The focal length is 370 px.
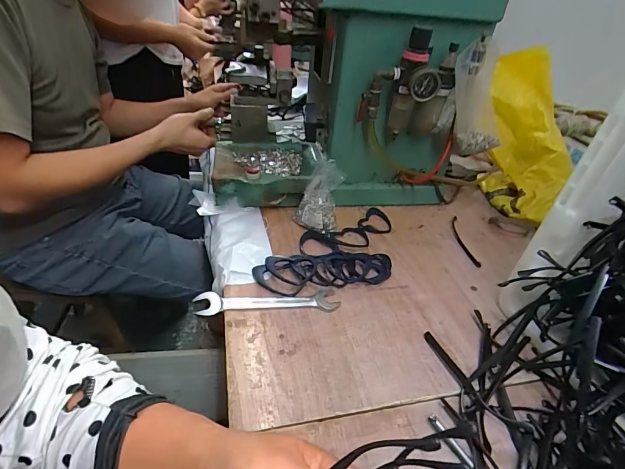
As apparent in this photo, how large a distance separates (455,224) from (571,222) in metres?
0.268

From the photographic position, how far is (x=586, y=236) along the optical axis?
408 millimetres

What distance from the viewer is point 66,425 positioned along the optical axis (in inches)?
9.88

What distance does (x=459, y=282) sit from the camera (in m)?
0.545

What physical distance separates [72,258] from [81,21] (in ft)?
1.499

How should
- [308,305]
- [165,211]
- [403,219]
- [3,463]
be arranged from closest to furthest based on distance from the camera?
[3,463]
[308,305]
[403,219]
[165,211]

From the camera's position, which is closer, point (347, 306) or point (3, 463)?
point (3, 463)

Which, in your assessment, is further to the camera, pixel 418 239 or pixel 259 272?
pixel 418 239

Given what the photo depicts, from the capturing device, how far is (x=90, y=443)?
0.249 meters

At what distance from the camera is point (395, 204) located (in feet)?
2.284

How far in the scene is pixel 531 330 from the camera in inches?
17.58

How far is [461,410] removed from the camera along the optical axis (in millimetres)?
374

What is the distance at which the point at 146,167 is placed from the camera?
3.356 ft

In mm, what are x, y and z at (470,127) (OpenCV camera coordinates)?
(239, -161, 560)

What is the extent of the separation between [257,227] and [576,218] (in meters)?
0.424

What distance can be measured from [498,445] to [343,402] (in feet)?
0.495

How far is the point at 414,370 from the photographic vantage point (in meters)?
0.413

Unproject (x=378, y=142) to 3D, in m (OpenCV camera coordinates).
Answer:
(0.109, -0.152, 0.613)

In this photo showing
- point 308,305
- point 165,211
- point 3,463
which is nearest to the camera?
point 3,463

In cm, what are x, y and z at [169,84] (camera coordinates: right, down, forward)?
(-41.5, -43.5, 107.6)

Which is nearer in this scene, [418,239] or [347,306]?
[347,306]

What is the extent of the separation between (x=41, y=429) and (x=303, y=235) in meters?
0.408

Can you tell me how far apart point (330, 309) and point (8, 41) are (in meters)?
0.563
